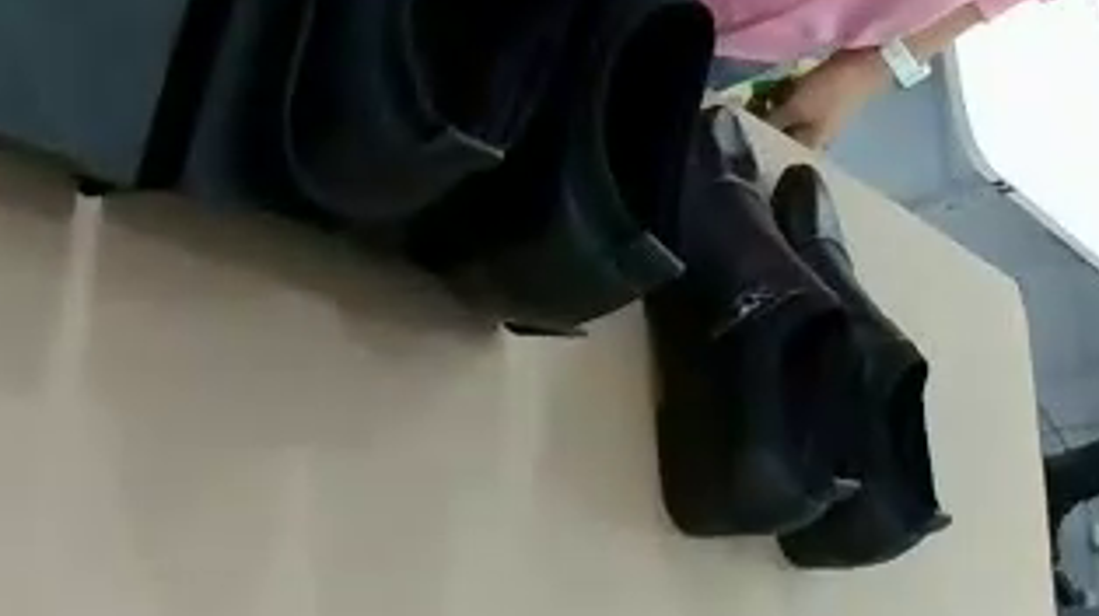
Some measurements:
To grasp the shoe at (754, 337), what opening width is needed?
109 millimeters
